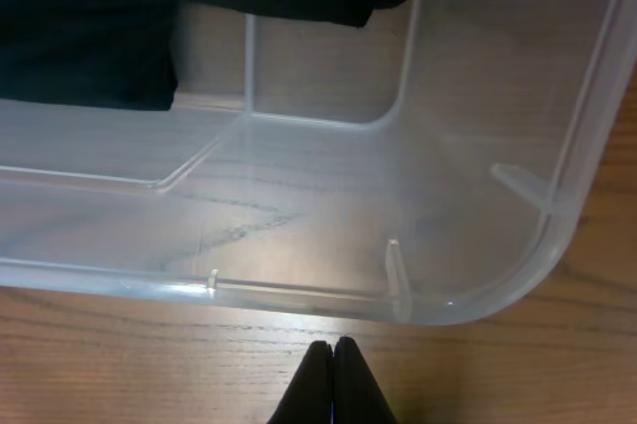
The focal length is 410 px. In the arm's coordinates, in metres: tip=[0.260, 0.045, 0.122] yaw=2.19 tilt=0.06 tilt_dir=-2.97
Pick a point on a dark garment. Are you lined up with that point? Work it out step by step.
Dark garment: at (60, 51)
Where the gripper would land: (328, 193)
Error right in the image ≈ -0.110 m
Error up in the image ≈ 0.071 m
Image right, in the arm's axes = (cos(yaw), sin(yaw)) = (cos(2.19), sin(2.19)) = (-0.580, 0.814)
Image up, in the arm's axes = (-sin(yaw), cos(yaw)) = (-0.814, -0.580)
Move = error right * image right + error up * image up = -0.110 * (-0.580, 0.814) + 0.071 * (-0.814, -0.580) = (0.006, -0.131) m
New position = tip + move = (0.260, 0.045) + (0.006, -0.131) = (0.266, -0.086) m
Distance to move = sqrt(0.006^2 + (-0.131)^2) = 0.131 m
Lined up (within 0.02 m)? 0.131 >= 0.02, so no
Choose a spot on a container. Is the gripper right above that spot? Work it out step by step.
Container: at (468, 86)
Where the gripper would land: (328, 193)
Error right in the image ≈ 0.070 m
Error up in the image ≈ 0.057 m
Image right, in the arm's axes = (cos(yaw), sin(yaw)) = (cos(2.19), sin(2.19)) = (-0.580, 0.814)
Image up, in the arm's axes = (-sin(yaw), cos(yaw)) = (-0.814, -0.580)
Move = error right * image right + error up * image up = 0.070 * (-0.580, 0.814) + 0.057 * (-0.814, -0.580) = (-0.087, 0.024) m
New position = tip + move = (0.260, 0.045) + (-0.087, 0.024) = (0.173, 0.069) m
Distance to move = sqrt((-0.087)^2 + 0.024^2) = 0.090 m
Lined up (within 0.02 m)? 0.090 >= 0.02, so no
